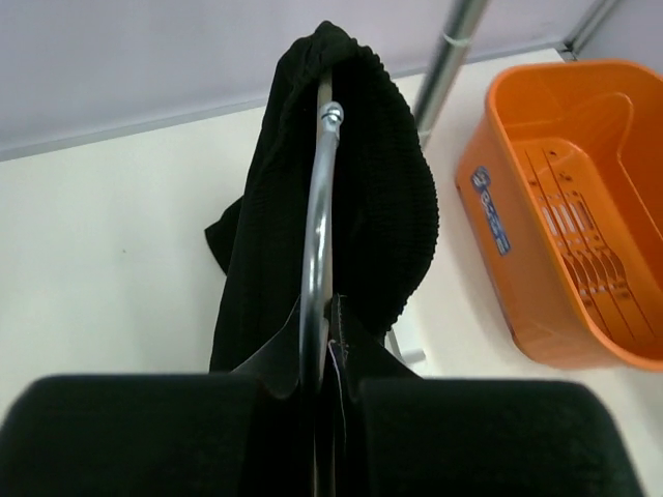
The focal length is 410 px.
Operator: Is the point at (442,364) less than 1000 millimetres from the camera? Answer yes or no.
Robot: Yes
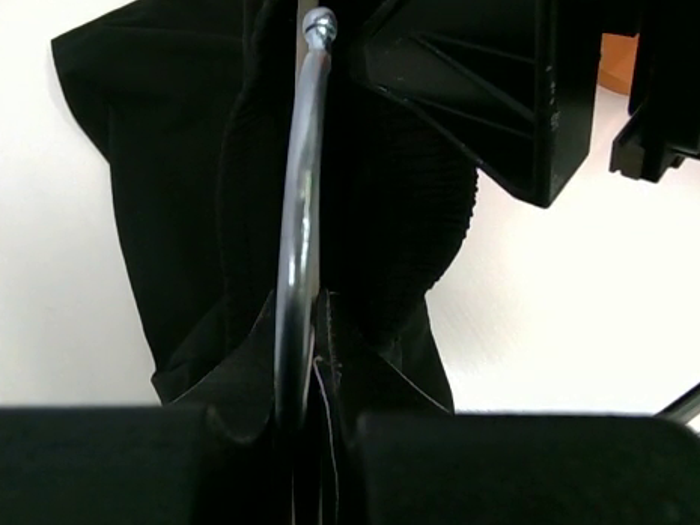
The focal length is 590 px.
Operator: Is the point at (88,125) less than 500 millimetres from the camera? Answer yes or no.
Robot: Yes
